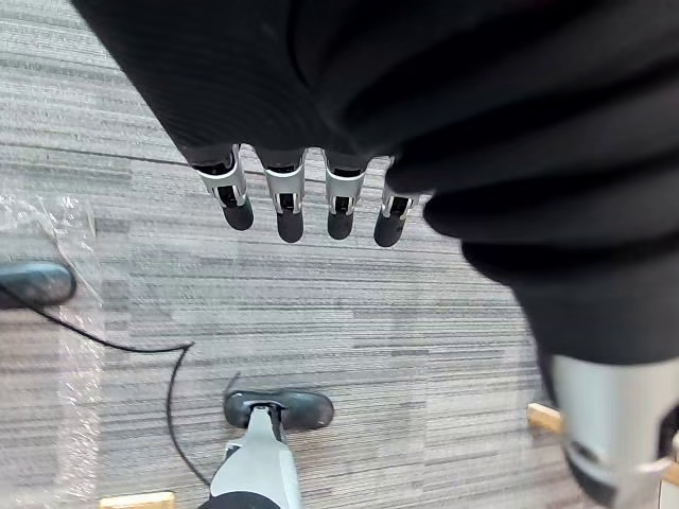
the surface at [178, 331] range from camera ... 20.5 inches
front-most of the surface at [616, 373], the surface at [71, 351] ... the surface at [616, 373]
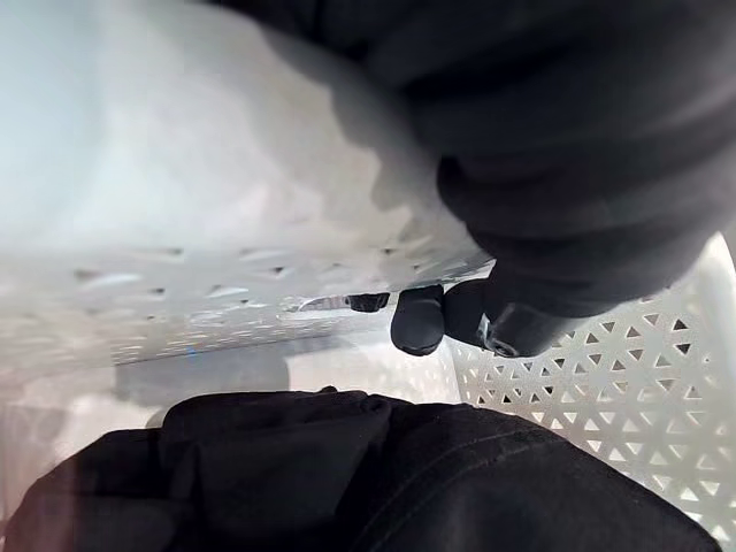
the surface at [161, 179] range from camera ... 2.1 inches
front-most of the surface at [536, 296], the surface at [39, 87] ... the surface at [39, 87]
